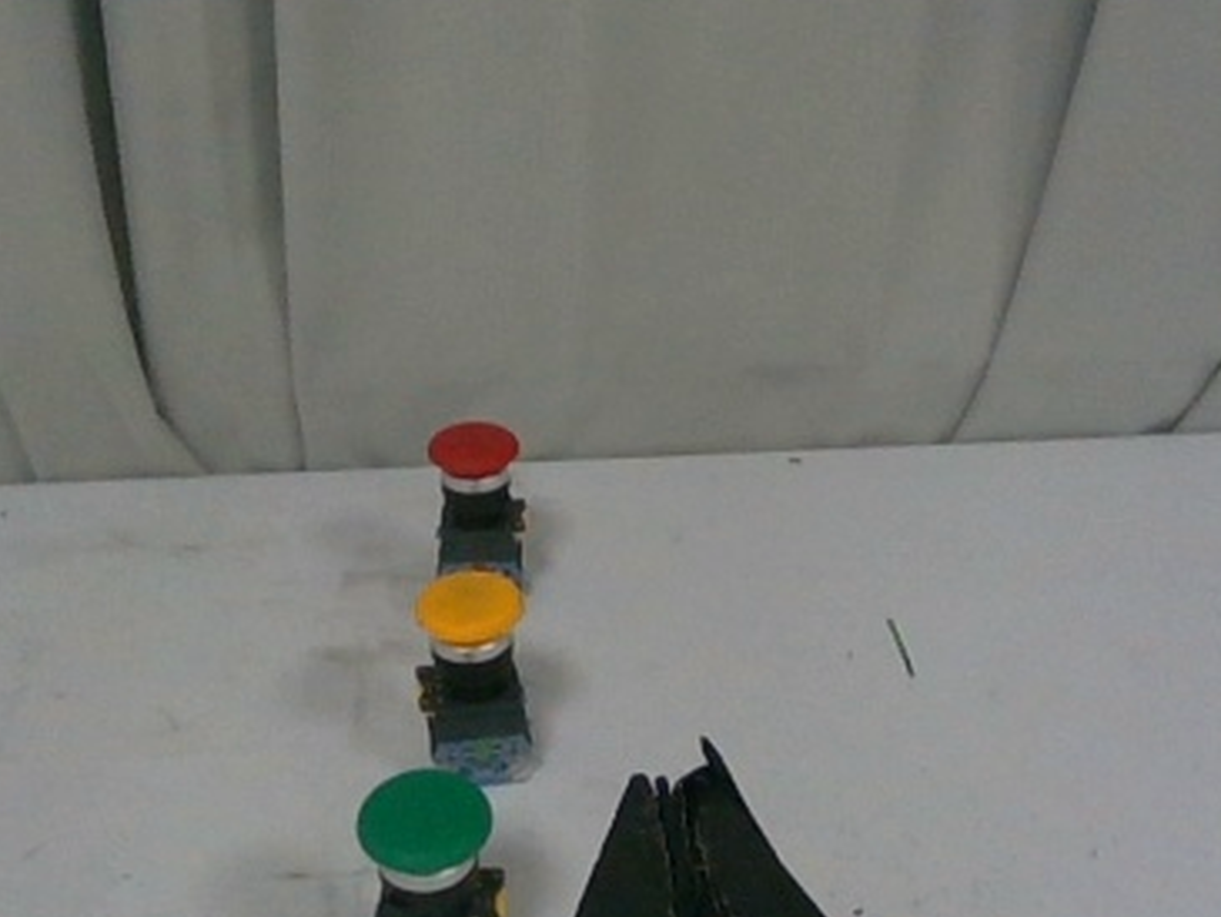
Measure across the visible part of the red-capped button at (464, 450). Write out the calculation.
Real size ≈ 3.6 cm
Edge pixels: (429, 450), (516, 450)
Size in pixels = 516 − 429 = 87 px
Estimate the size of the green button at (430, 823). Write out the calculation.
Real size ≈ 3.6 cm
Edge pixels: (359, 823), (490, 823)
Size in pixels = 490 − 359 = 131 px
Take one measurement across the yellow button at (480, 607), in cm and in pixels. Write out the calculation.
Real size ≈ 3.7 cm
Edge pixels: (416, 607), (523, 607)
Size in pixels = 523 − 416 = 107 px
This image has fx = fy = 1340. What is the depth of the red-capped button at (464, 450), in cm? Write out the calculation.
Distance = focal length × real size / size in pixels = 1340 × 3.6 / 87 = 55.4 cm
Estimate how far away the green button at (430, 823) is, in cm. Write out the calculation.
Distance = focal length × real size / size in pixels = 1340 × 3.6 / 131 = 36.8 cm
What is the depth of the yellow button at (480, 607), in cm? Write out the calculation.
Distance = focal length × real size / size in pixels = 1340 × 3.7 / 107 = 46.3 cm
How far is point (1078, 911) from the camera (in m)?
0.432
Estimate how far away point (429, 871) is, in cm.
36.2
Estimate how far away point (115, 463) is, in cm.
67.2
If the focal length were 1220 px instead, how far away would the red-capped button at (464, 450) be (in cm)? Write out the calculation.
Distance = focal length × real size / size in pixels = 1220 × 3.6 / 87 = 50.5 cm
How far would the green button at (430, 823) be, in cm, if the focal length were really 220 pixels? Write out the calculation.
Distance = focal length × real size / size in pixels = 220 × 3.6 / 131 = 6.0 cm
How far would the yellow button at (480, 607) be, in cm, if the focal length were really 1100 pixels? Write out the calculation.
Distance = focal length × real size / size in pixels = 1100 × 3.7 / 107 = 38.0 cm
